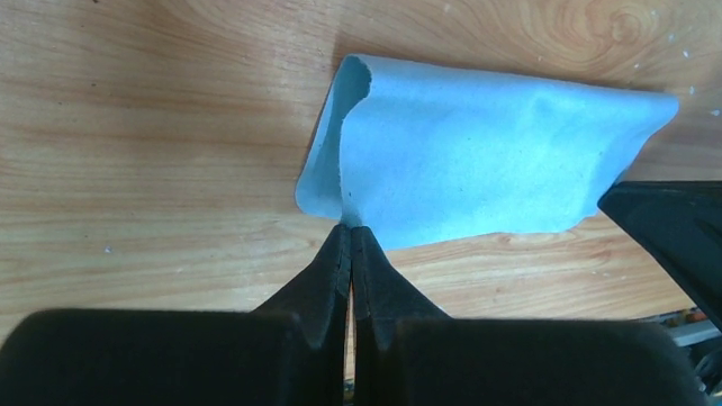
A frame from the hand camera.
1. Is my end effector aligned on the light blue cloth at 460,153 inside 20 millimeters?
no
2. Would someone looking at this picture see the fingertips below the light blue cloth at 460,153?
yes
